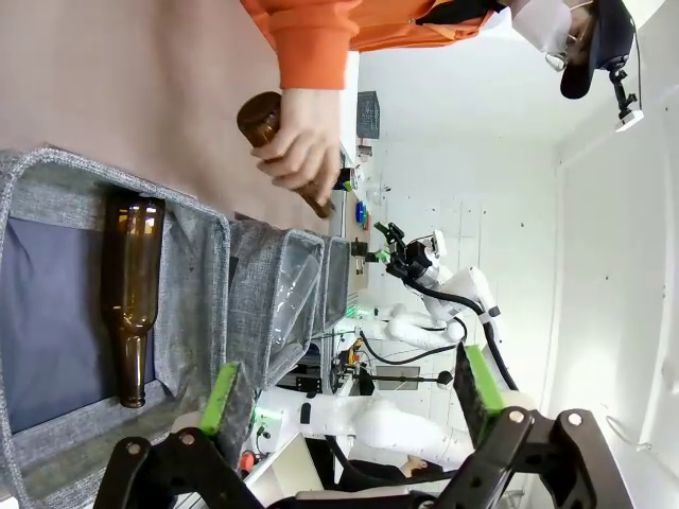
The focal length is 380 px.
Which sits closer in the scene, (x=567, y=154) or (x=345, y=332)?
(x=345, y=332)

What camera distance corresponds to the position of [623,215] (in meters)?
2.17

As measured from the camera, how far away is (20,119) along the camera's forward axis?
195 mm

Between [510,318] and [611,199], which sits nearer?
[611,199]

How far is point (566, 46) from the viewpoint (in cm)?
54.0

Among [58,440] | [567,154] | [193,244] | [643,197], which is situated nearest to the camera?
[58,440]

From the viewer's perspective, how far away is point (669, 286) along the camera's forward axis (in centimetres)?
158.8

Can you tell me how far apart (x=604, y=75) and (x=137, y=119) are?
2822 mm

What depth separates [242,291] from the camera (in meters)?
0.46

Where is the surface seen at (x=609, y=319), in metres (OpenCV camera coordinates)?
(2.011, 0.445, 2.348)

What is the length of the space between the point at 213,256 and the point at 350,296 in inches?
80.94

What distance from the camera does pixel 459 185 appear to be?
3662 mm

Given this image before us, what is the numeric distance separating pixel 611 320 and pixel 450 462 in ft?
7.48

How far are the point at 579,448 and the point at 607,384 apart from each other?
120.02 inches

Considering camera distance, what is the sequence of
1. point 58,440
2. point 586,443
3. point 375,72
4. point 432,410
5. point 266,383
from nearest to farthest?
1. point 586,443
2. point 58,440
3. point 266,383
4. point 375,72
5. point 432,410

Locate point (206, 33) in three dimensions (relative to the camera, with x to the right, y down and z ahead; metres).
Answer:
(-0.178, -0.303, 0.429)

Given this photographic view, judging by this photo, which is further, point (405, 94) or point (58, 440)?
point (405, 94)

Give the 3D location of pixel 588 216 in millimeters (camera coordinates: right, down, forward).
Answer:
(2103, -366, 2770)

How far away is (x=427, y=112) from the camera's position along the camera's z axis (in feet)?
10.68

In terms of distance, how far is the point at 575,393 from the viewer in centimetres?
282.4

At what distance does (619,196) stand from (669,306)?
96.2 centimetres

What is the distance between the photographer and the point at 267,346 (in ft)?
1.52

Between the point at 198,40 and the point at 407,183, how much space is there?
11.430ft
